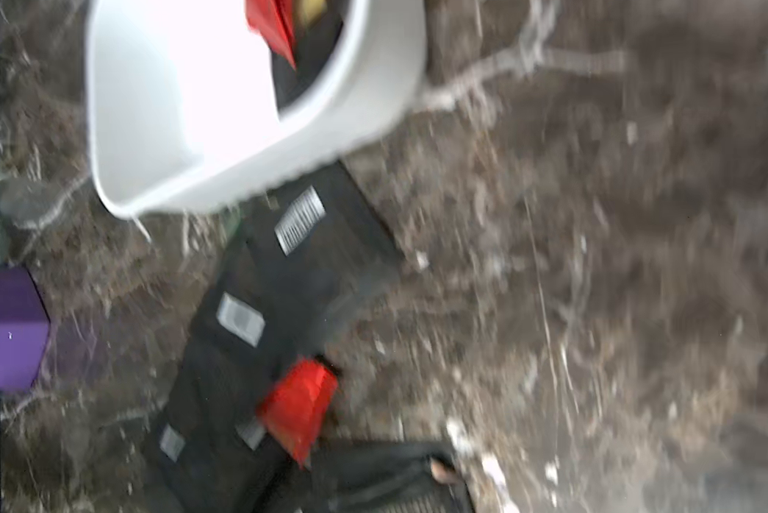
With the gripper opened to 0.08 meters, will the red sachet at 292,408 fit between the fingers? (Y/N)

Y

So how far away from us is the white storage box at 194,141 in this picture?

about 0.370 meters

